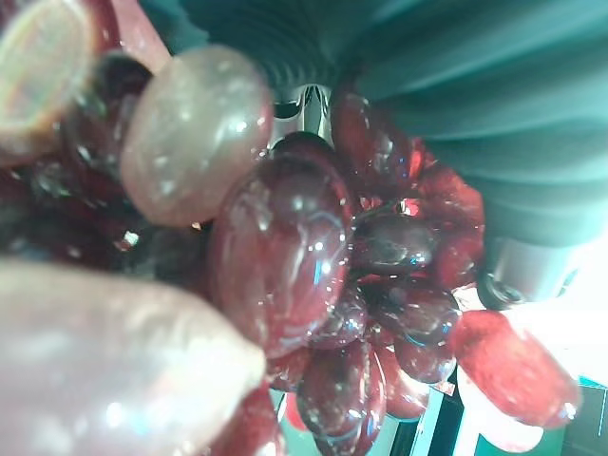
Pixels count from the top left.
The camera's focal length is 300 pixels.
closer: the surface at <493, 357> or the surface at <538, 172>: The surface at <538, 172>
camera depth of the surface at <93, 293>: 5.9 cm
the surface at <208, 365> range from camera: 6.0 cm
